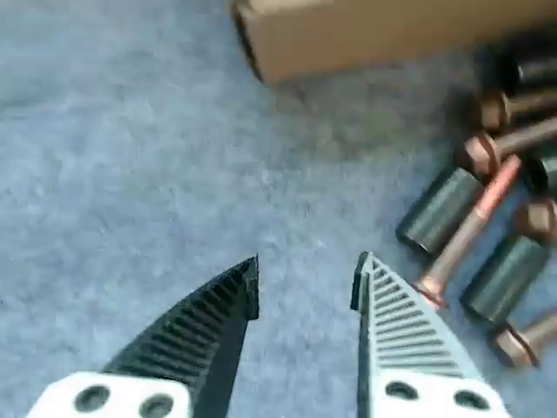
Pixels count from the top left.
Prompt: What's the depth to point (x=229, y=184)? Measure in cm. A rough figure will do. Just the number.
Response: 17

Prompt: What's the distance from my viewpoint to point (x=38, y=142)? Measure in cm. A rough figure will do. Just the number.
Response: 18

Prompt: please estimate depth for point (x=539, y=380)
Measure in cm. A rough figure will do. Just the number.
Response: 16

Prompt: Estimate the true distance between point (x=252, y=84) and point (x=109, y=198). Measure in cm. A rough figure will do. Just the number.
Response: 8

